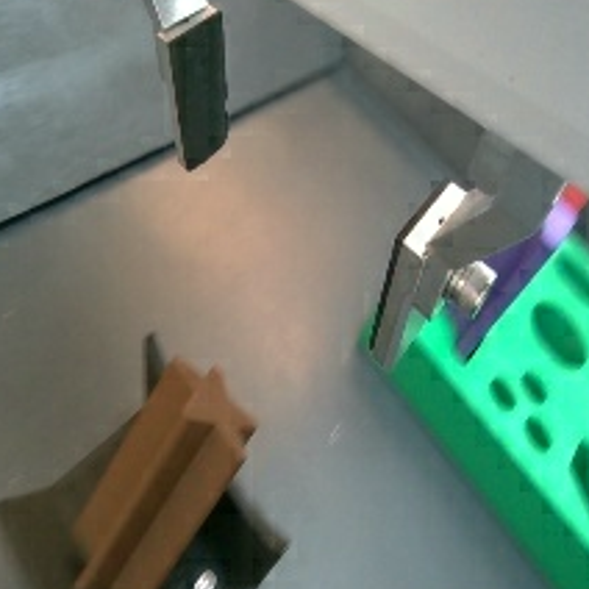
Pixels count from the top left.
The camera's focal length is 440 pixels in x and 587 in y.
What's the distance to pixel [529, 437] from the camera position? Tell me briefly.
348 millimetres, roughly.

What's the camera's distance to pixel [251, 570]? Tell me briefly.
It's about 257 millimetres away.

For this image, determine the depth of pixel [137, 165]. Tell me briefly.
About 413 millimetres from the camera.

